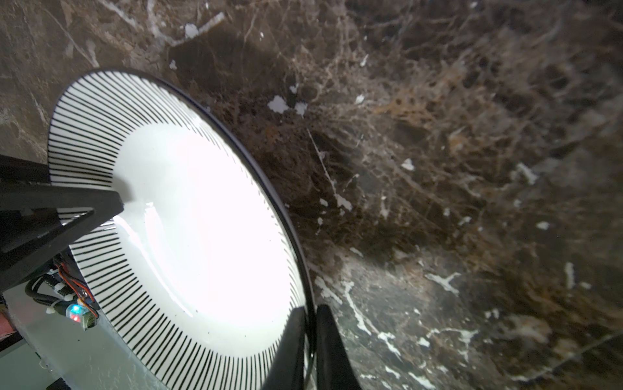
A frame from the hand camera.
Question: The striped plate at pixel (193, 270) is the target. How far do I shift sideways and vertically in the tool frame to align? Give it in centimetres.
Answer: 8.8 centimeters left / 3.5 centimeters down.

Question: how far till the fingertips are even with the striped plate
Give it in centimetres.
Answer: About 6.2 centimeters.

